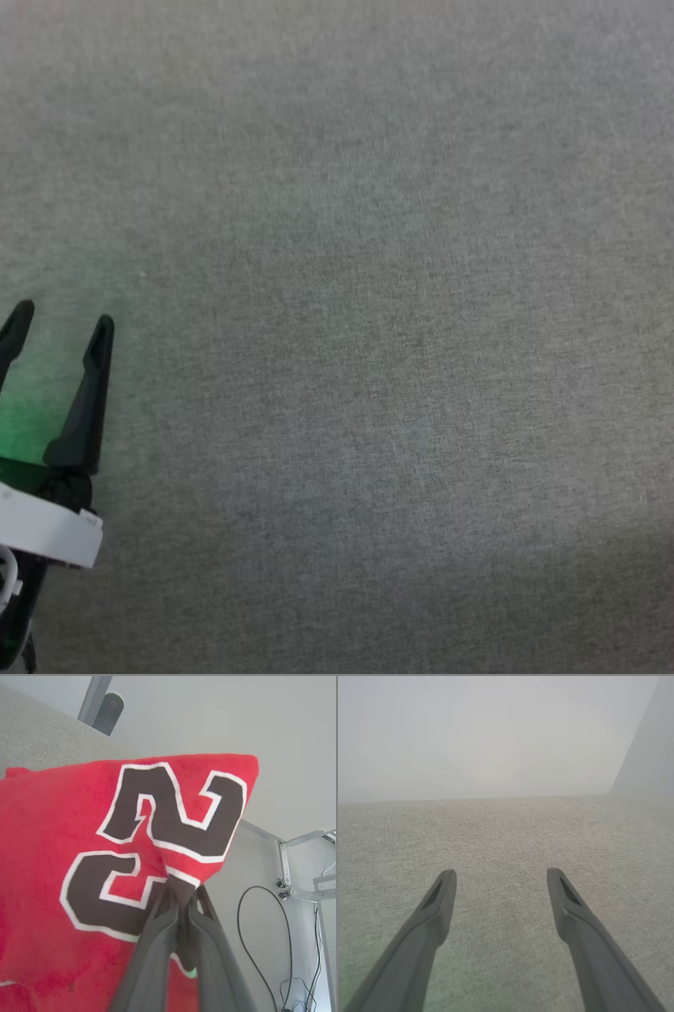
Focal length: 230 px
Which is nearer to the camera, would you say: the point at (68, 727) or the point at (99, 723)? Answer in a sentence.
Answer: It's the point at (68, 727).
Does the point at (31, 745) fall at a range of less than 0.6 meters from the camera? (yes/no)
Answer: Yes
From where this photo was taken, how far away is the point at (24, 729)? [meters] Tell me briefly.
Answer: 0.263 meters, roughly.
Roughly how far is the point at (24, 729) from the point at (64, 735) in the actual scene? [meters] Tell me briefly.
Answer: 0.045 meters or so.
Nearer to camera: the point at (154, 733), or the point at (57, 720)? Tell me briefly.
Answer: The point at (57, 720), by the look of it.
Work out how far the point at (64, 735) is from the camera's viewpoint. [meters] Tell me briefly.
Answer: Approximately 0.293 meters.
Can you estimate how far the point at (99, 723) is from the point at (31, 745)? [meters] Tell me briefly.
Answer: roughly 0.370 meters
